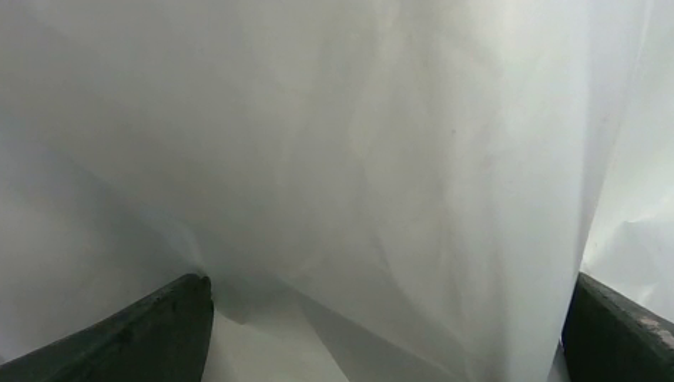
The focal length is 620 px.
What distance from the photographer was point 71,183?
134mm

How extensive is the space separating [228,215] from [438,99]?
0.049 m

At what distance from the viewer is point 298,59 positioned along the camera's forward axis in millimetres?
124

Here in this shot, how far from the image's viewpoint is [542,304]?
4.64 inches

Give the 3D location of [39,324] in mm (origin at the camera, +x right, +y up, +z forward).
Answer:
(-62, -28, 132)

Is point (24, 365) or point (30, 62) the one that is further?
point (30, 62)

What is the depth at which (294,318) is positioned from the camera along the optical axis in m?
0.132

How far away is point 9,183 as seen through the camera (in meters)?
0.131

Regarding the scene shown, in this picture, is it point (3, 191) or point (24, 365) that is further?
point (3, 191)

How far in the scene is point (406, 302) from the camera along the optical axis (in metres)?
0.120

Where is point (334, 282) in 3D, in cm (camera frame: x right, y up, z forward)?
(0.0, -1.9, 12.5)

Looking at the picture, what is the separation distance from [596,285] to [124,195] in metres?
0.101

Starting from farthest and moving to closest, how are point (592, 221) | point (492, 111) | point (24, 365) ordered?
point (592, 221) → point (492, 111) → point (24, 365)

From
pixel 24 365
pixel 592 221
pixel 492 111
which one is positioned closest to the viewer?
pixel 24 365

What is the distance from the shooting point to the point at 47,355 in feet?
0.318

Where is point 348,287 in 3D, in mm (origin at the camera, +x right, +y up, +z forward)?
(3, -19, 124)

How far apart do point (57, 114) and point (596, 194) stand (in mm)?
116

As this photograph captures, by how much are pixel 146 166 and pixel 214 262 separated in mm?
25

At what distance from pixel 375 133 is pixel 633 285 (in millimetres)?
79

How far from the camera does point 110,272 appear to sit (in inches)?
5.35

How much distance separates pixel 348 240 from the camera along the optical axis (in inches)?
4.84

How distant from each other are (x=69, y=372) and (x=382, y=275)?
58mm

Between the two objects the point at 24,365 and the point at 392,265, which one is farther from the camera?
the point at 392,265
